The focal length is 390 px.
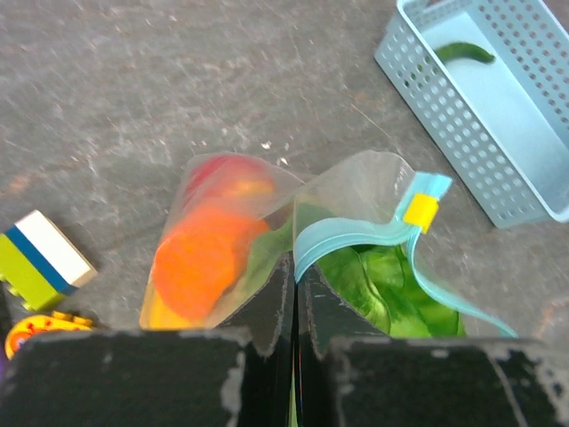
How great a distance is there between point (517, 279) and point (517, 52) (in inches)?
12.31

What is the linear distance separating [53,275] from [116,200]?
0.283 feet

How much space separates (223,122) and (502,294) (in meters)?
0.371

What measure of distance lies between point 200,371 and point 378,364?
1.5cm

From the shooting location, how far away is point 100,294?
1.112ft

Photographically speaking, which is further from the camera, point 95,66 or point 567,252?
point 567,252

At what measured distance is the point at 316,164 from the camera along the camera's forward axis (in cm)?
42.3

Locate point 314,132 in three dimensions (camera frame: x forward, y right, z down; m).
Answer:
(0.433, 0.034, -0.091)

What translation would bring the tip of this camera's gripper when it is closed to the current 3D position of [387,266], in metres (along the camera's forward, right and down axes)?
(0.027, 0.042, 0.006)

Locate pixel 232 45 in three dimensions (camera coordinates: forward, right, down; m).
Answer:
(0.439, -0.059, -0.191)

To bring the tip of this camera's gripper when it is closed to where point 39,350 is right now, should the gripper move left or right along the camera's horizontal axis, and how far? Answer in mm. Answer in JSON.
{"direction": "left", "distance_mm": 27}

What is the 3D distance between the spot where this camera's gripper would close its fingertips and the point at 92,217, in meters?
0.273

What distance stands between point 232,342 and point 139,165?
14.72 inches

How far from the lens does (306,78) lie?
1.479 feet

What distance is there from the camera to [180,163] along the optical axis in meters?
0.388

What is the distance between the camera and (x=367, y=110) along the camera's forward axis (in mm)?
459

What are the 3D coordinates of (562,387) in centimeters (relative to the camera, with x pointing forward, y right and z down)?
(3.0, 2.3, 1.4)

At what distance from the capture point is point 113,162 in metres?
0.373

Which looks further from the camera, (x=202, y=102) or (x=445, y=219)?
(x=445, y=219)

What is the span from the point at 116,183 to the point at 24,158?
8.0cm

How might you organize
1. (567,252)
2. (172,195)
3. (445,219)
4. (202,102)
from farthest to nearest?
(567,252) → (445,219) → (202,102) → (172,195)

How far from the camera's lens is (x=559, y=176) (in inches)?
19.56

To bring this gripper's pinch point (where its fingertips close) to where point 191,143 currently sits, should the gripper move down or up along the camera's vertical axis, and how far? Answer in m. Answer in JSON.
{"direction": "up", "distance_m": 0.090}

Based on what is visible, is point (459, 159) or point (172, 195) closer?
point (172, 195)

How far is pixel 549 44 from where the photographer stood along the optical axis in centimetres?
47.7

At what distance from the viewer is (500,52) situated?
1.738ft

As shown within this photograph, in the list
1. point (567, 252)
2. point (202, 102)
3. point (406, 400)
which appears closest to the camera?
point (406, 400)
